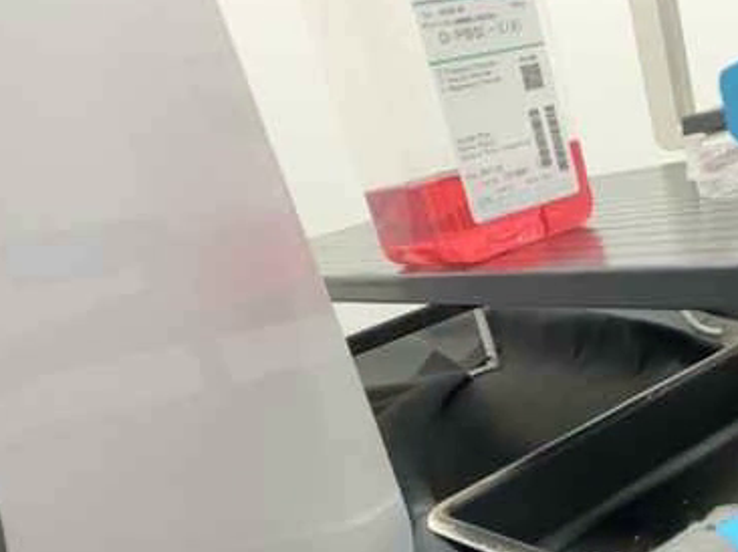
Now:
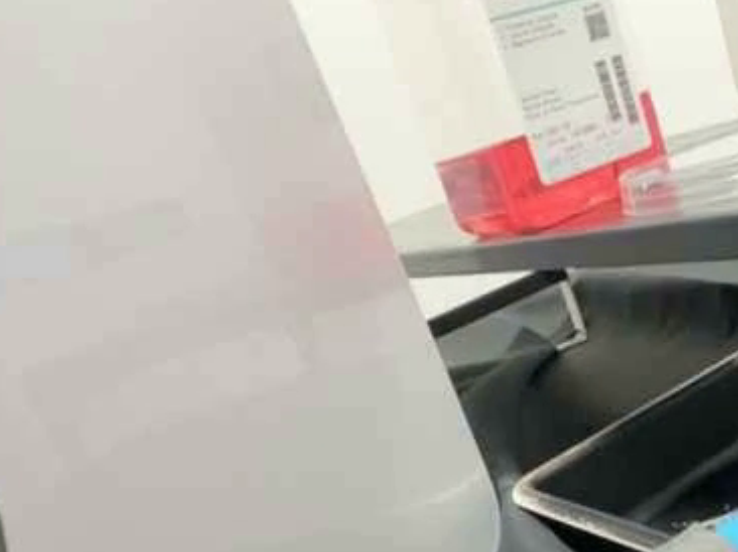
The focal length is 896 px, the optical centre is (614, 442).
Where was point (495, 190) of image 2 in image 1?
[425, 223]
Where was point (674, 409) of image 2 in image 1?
[589, 442]
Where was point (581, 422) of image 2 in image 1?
[496, 450]
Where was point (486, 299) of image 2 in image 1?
[400, 321]
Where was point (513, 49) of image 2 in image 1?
[450, 92]
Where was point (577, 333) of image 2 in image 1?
[489, 360]
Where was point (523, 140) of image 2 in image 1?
[456, 178]
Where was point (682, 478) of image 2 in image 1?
[594, 509]
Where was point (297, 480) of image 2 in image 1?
[210, 501]
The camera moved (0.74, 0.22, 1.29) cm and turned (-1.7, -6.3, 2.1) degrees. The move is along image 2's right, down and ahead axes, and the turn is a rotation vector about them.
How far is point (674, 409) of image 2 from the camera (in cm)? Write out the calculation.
Match in image 1: (589, 442)
Lens distortion: small
Without the rotation = (589, 442) rotated by (1.7, 6.3, -2.1) degrees = (687, 414)
Parallax in x = 687 - 674 = 13 px
Pixels from centre = 687 - 614 = 73 px
Depth = (focal length * move right - pixels from centre * move ahead) / parallax = (896 * 0.74 - 73 * 1.29) / 13 = (663.04 - 94.17) / 13 = 568.87 / 13 = 43.8 cm
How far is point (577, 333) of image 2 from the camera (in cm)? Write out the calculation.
Match in image 1: (489, 360)
Lens distortion: small
Without the rotation = (489, 360) rotated by (1.7, 6.3, -2.1) degrees = (585, 337)
Parallax in x = 585 - 577 = 8 px, too small to triangulate
Depth: about 80.4 cm
